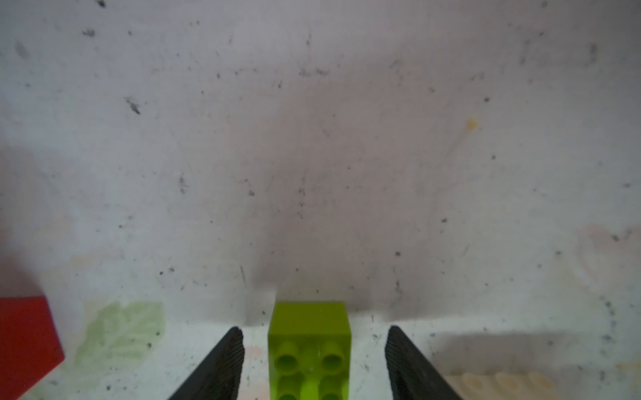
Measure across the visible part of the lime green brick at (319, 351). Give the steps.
True span ~ 3.0 cm
Edge pixels: (268, 351), (350, 351)
Span in pixels = 350 - 268 = 82 px
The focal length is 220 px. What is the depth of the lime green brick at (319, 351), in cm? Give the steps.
Distance = focal length * true span / span in pixels = 220 * 3.0 / 82 = 8.0 cm
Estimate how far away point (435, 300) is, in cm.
10.4
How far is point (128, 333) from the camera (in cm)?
10.5
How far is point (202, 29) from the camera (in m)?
0.079
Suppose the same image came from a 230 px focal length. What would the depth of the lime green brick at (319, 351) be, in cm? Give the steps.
Distance = focal length * true span / span in pixels = 230 * 3.0 / 82 = 8.4 cm
